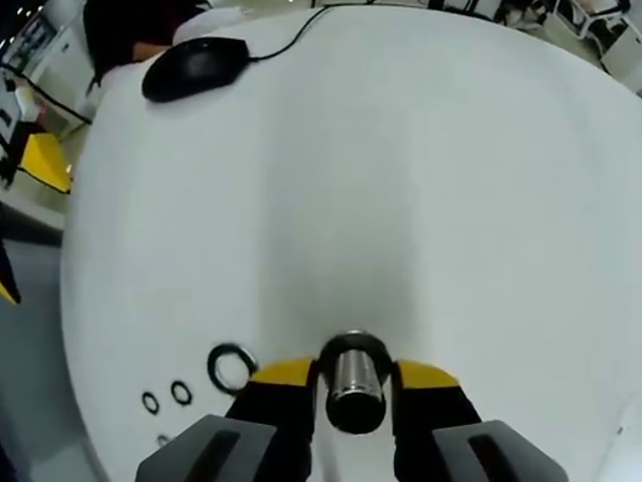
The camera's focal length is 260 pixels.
Between the point at (153, 131) and the point at (455, 157), the one lying at greater depth is the point at (153, 131).
The point at (153, 131) and the point at (435, 310) sit about 25.3 centimetres from each other.
The distance separating the point at (417, 321) and the point at (455, 157) is roughly 10.5 centimetres.
Out of the point at (246, 186) and the point at (431, 291), the one further from the camera is the point at (246, 186).
